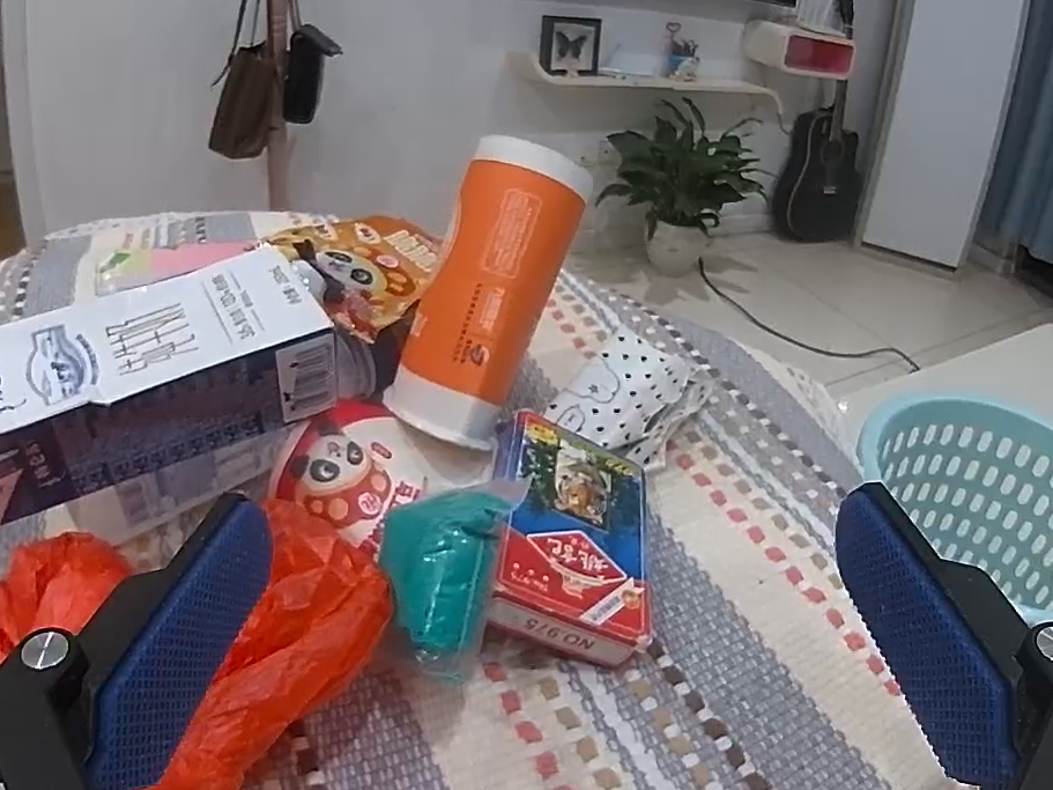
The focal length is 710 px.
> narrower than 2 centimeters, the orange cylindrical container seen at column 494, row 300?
No
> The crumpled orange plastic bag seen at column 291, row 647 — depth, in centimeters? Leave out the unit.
15.6
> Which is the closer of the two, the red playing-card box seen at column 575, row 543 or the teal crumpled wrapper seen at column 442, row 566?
teal crumpled wrapper
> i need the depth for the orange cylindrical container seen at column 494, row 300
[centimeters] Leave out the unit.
25.9
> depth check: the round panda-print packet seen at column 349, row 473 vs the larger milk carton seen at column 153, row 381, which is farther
round panda-print packet
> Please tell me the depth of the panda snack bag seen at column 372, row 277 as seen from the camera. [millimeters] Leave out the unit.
331
